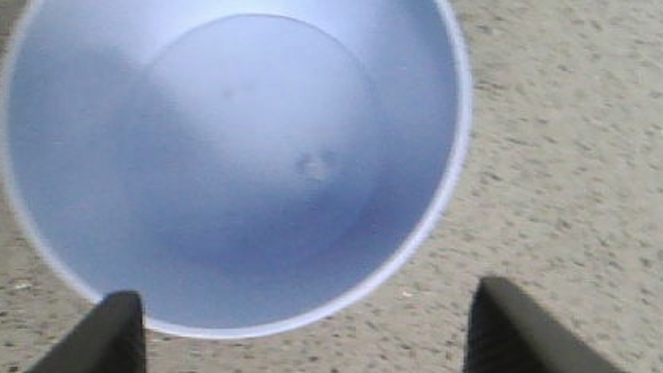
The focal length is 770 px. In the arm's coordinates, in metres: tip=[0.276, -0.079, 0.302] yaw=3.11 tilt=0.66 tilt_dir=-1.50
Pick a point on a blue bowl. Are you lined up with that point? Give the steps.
Blue bowl: at (233, 100)
Going straight down, the gripper lands at: (352, 353)
Gap right in the picture ~ -0.045 m
Gap up in the picture ~ 0.101 m
Picture right, in the arm's axes = (cos(yaw), sin(yaw)) = (cos(3.11), sin(3.11)) = (-1.000, 0.032)
Picture up, in the arm's axes = (-sin(yaw), cos(yaw)) = (-0.032, -1.000)
Move = gap right * picture right + gap up * picture up = -0.045 * (-1.000, 0.032) + 0.101 * (-0.032, -1.000) = (0.042, -0.102) m
Target = tip + move = (0.276, -0.079) + (0.042, -0.102) = (0.318, -0.181) m
Length of the move = sqrt(0.042**2 + (-0.102)**2) = 0.110 m
Lined up (within 0.02 m)? 0.110 >= 0.02, so no
